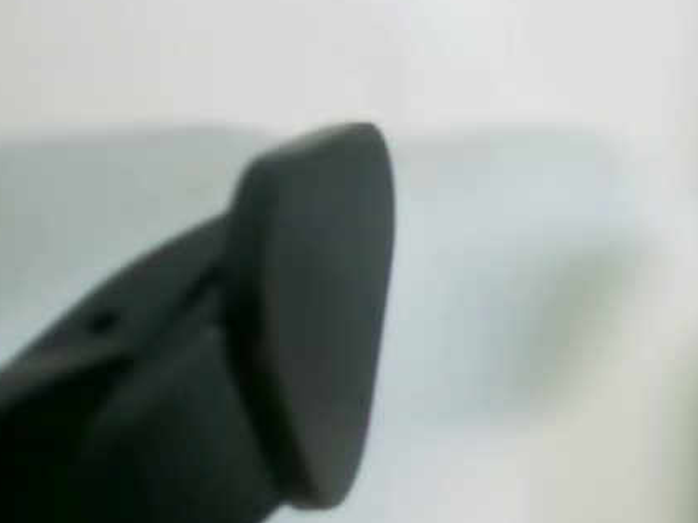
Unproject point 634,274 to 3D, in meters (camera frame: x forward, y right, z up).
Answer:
(0.130, 0.042, -0.002)

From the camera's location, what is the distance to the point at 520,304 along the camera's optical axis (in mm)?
133

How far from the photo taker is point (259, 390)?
88 millimetres

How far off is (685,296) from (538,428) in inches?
1.18

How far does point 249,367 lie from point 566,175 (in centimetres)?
6.3

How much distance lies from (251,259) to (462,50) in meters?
0.060

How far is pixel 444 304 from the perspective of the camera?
0.441 ft

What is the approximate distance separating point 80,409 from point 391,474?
0.071 m

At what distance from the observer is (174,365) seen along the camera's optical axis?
0.080m

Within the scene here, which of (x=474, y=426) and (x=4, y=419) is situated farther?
(x=474, y=426)

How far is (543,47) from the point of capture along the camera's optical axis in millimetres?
130

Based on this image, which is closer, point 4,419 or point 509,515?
point 4,419

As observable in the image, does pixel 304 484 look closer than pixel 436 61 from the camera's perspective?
Yes

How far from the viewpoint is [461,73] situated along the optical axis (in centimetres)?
13.2

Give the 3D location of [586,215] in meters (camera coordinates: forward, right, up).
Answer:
(0.131, 0.035, 0.007)

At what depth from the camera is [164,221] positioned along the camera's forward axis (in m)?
0.139

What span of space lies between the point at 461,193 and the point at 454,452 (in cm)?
3.9

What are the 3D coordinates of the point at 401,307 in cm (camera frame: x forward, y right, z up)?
(13.5, 0.8, -0.7)

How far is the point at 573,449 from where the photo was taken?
0.438 ft

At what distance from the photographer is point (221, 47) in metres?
0.137

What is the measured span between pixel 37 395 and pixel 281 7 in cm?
7.8
